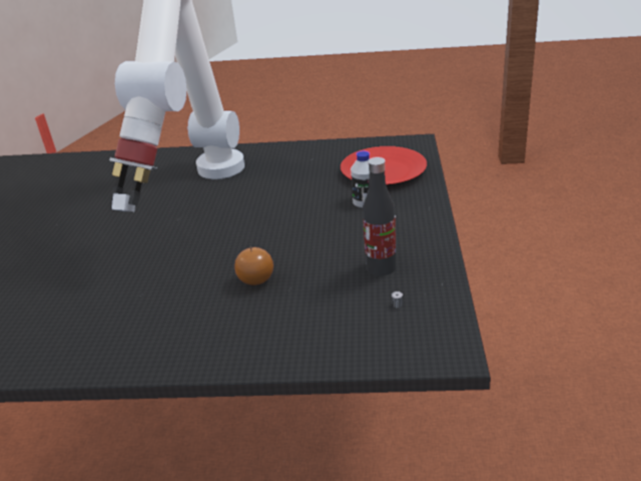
Query: For this image, determine the depth of the bottle at (379, 222). Use m. Tell me briefly.
Result: About 1.18 metres.
Query: From the camera, how far is the cube at (122, 202), in m? Tell me briefly.
Result: Close to 1.24 metres.
Query: pixel (261, 224) further than 2.5 metres from cam
(yes/no)
Result: no
